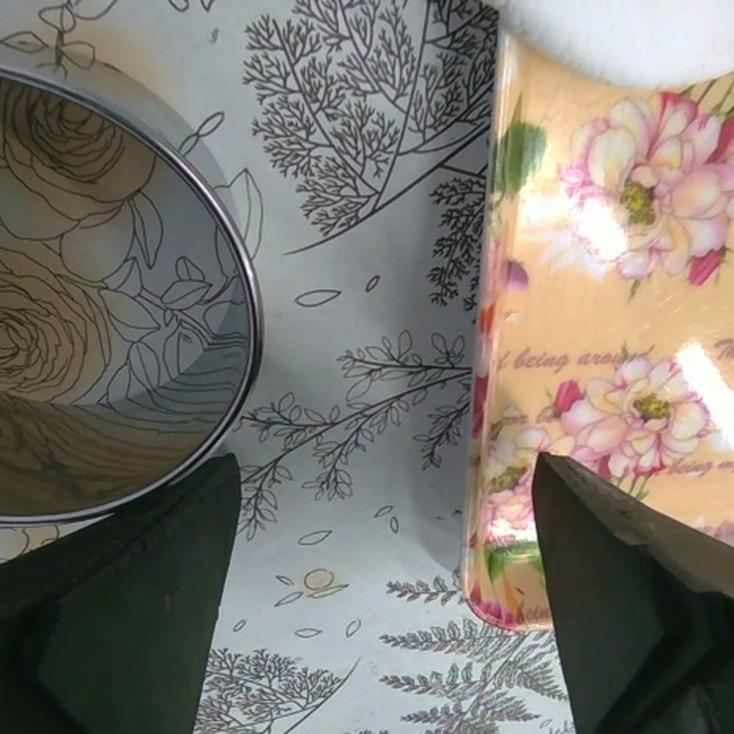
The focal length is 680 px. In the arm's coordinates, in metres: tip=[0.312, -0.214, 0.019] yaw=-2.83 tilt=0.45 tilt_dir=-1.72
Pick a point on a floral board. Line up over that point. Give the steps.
Floral board: pixel (719, 213)
Going straight down, the gripper lands at: (378, 450)
Gap right in the image: about 0.071 m
Gap up in the image: about 0.053 m
Image right, in the arm's axes = (cos(yaw), sin(yaw)) = (cos(-2.83), sin(-2.83)) = (-0.952, -0.307)
Image up, in the arm's axes = (-sin(yaw), cos(yaw)) = (0.307, -0.952)
Move = gap right * image right + gap up * image up = 0.071 * (-0.952, -0.307) + 0.053 * (0.307, -0.952) = (-0.051, -0.072) m
New position = tip + move = (0.312, -0.214) + (-0.051, -0.072) = (0.261, -0.286) m
Distance to move = sqrt((-0.051)^2 + (-0.072)^2) = 0.088 m
Lined up before the move (within 0.02 m)? 0.088 >= 0.02, so no
